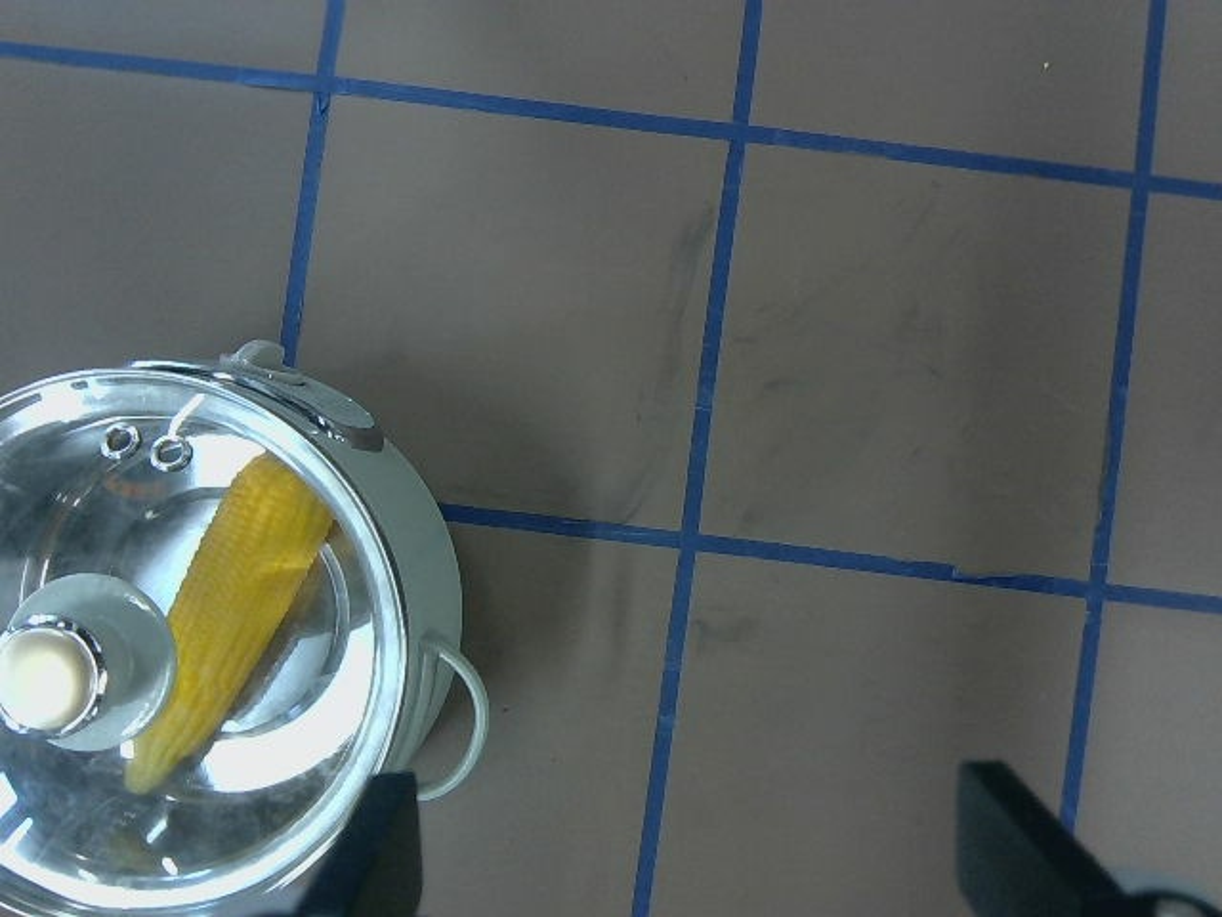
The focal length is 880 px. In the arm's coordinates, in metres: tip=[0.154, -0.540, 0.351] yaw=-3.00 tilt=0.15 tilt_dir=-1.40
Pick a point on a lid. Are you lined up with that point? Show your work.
Lid: at (149, 549)
Spot straight below the gripper: (643, 595)
Offset right in the image ≈ -0.263 m
Offset up in the image ≈ 0.033 m
Image right, in the arm's axes = (cos(yaw), sin(yaw)) = (cos(-3.00), sin(-3.00)) = (-0.990, -0.141)
Image up, in the arm's axes = (-sin(yaw), cos(yaw)) = (0.141, -0.990)
Move = offset right × image right + offset up × image up = -0.263 × (-0.990, -0.141) + 0.033 × (0.141, -0.990) = (0.265, 0.004) m
Target = tip + move = (0.154, -0.540) + (0.265, 0.004) = (0.419, -0.536) m
Distance to move = √(0.265² + 0.004²) = 0.265 m
Lined up (within 0.02 m)? 0.265 ≥ 0.02, so no
